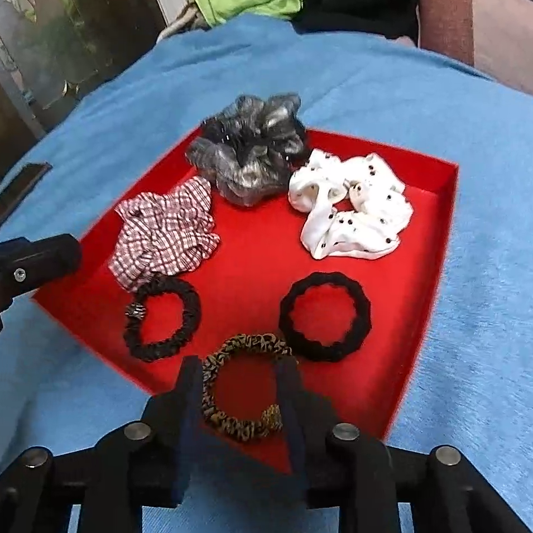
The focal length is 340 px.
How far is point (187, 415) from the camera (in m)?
0.08
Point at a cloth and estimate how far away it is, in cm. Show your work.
Location: (166, 235)
Edge pixels: (114, 250), (211, 216)
Size in pixels = √((211 − 114)² + (250 − 216)²) = 103 px
Physical size ≈ 7.3 cm
Depth = focal length × physical size ÷ size in pixels = 340 × 7.3 ÷ 103 = 24.1 cm
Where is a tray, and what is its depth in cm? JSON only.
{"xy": [259, 258], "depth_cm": 23.1}
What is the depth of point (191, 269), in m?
0.23
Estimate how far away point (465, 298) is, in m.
0.18
